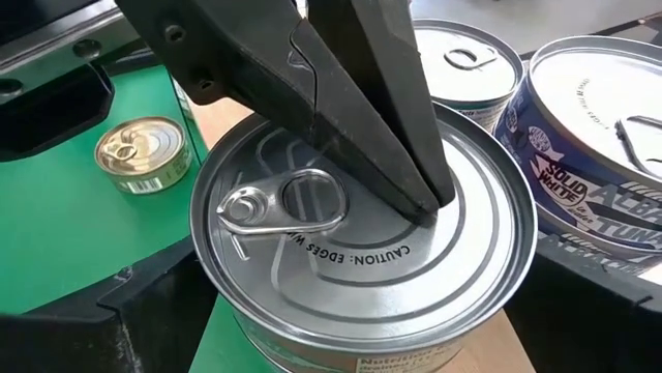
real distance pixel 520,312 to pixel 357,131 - 6.4 cm
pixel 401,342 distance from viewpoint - 7.1 cm
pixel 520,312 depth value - 8.8 cm
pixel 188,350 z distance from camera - 8.3 cm
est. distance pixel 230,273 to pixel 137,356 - 2.4 cm
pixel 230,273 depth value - 7.8 cm
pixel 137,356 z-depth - 6.3 cm
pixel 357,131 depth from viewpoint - 8.1 cm
